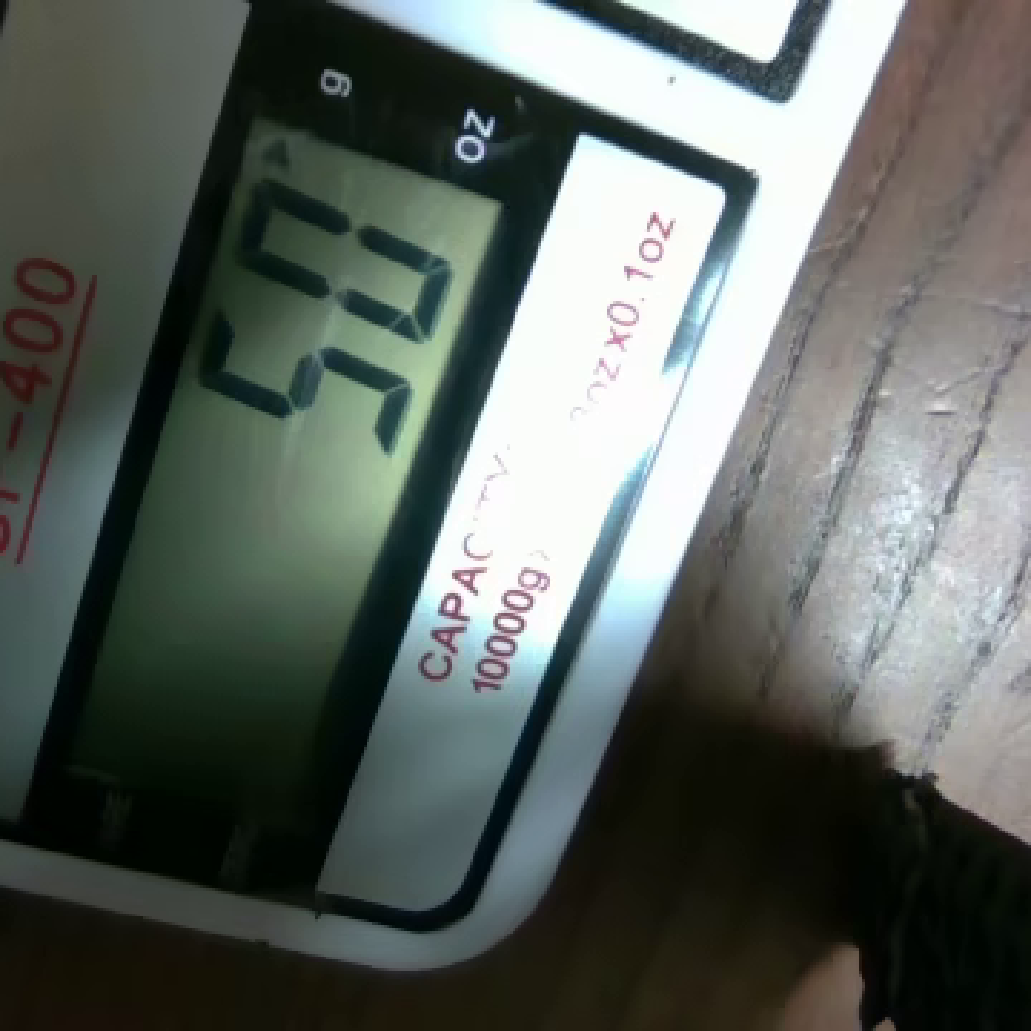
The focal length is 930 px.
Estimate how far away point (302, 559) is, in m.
0.07
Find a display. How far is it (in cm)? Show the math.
Position in the image: (350, 247)
Opposite edges: (183, 793), (377, 161)
Apparent span = √((377 - 183)² + (793 - 161)²) = 661 px
Real span ≈ 5.3 cm
Depth = focal length · real span / apparent span = 930 · 5.3 / 661 = 7.5 cm
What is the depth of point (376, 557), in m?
0.07
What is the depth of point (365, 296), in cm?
7.1
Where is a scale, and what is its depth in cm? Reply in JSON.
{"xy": [136, 356], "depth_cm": 7.0}
